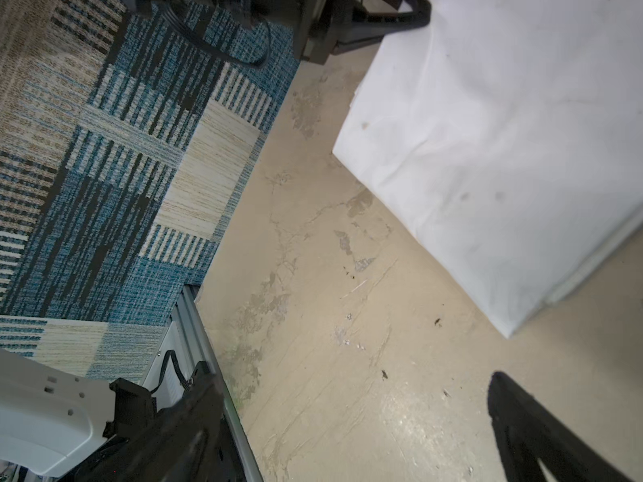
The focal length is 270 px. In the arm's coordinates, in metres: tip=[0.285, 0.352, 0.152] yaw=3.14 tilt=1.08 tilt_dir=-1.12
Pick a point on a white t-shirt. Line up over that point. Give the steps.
White t-shirt: at (537, 144)
Where the gripper would land: (475, 384)
Gap right in the image ≈ 0.077 m
Gap up in the image ≈ 0.138 m
Image right, in the arm's axes = (cos(yaw), sin(yaw)) = (cos(3.14), sin(3.14)) = (-1.000, 0.002)
Image up, in the arm's axes = (-sin(yaw), cos(yaw)) = (-0.002, -1.000)
Move = gap right * image right + gap up * image up = 0.077 * (-1.000, 0.002) + 0.138 * (-0.002, -1.000) = (-0.077, -0.138) m
New position = tip + move = (0.285, 0.352) + (-0.077, -0.138) = (0.208, 0.214) m
Length of the move = sqrt((-0.077)^2 + (-0.138)^2) = 0.158 m
Already lined up (within 0.02 m)? 0.158 >= 0.02, so no
